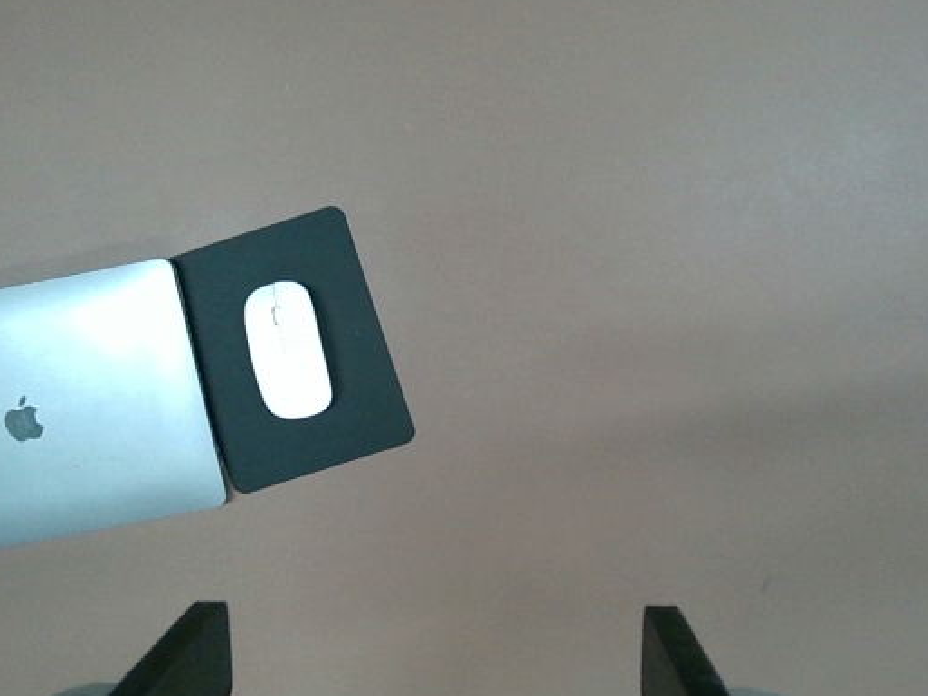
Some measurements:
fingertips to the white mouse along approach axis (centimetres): 41.4
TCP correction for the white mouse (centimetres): left: 14.8 and up: 4.7
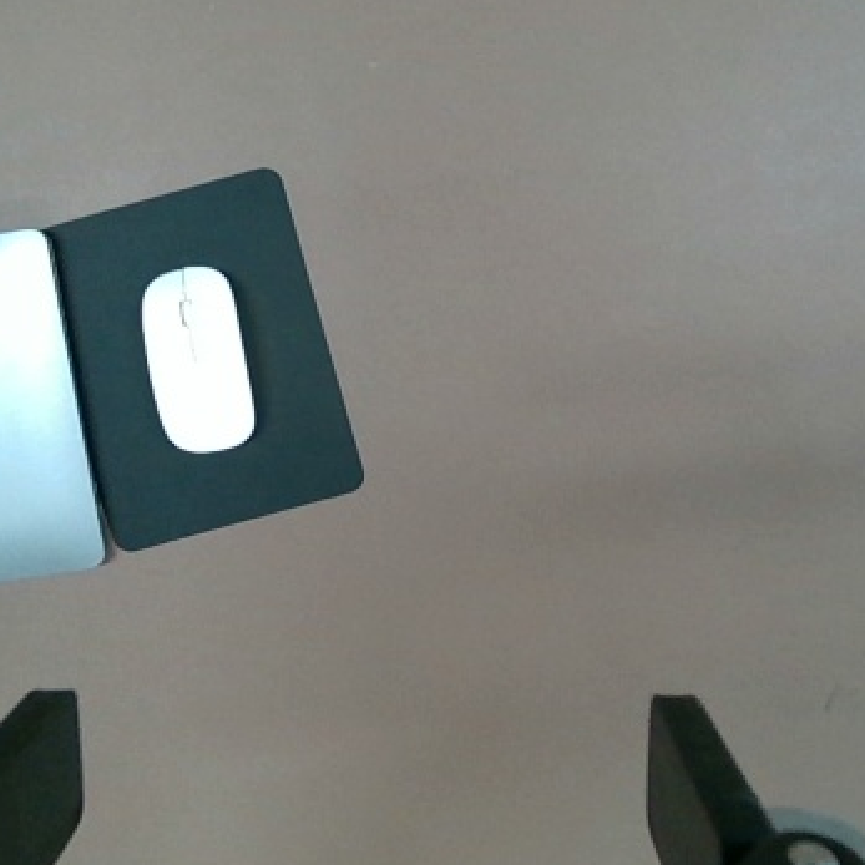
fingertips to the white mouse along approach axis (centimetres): 42.4
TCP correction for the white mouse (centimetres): left: 13.4 and up: 6.6
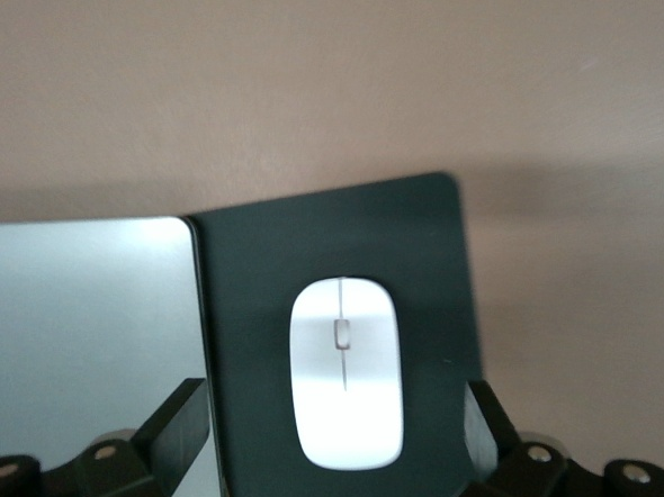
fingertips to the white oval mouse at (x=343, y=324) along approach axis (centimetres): 6.8
